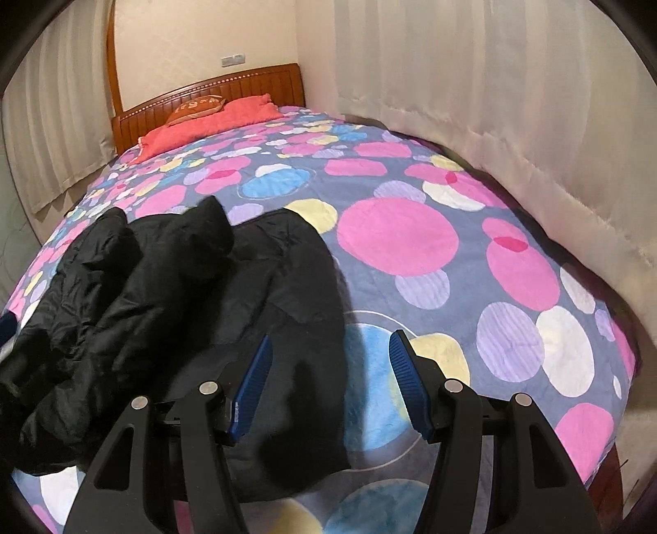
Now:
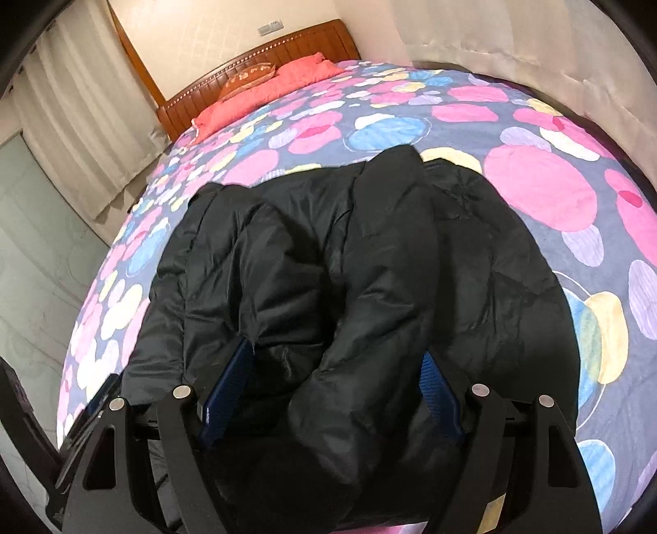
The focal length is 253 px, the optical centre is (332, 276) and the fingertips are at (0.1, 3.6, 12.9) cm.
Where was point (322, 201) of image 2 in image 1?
[157, 242]
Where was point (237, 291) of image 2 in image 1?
[87, 295]
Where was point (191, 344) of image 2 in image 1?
[57, 324]
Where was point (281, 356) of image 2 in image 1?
[84, 339]
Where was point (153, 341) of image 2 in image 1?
[41, 318]
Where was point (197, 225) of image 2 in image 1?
[81, 243]
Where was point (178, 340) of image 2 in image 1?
[51, 319]
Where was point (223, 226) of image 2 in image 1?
[92, 248]
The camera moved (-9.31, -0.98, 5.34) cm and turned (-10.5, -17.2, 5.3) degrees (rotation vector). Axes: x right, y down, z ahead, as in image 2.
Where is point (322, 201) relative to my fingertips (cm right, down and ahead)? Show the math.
Match in image 1: (157, 242)
Lens distortion: too large to triangulate
Depth by eye: about 16.6 cm
Right of the camera = (x - centre x) * depth / focal length = (322 - 332) * 16.6 / 253 = -0.7 cm
Down from the camera = (y - centre y) * depth / focal length = (201 - 276) * 16.6 / 253 = -4.9 cm
From the fingertips = (right, down, depth) - fingertips = (-0.7, -4.9, 16.6) - (0.1, 3.6, 12.9) = (-0.8, -8.5, 3.7) cm
Between the fingers? no
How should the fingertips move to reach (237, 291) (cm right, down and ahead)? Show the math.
Match in image 1: (87, 295)
Lens distortion: too large to triangulate
Depth by eye: about 12.7 cm
Right of the camera: about -5.0 cm
Down from the camera: about 0.8 cm
From the fingertips = (right, down, depth) - fingertips = (-5.0, 0.8, 12.7) - (0.1, 3.6, 12.9) = (-5.1, -2.8, -0.2) cm
Between the fingers? no
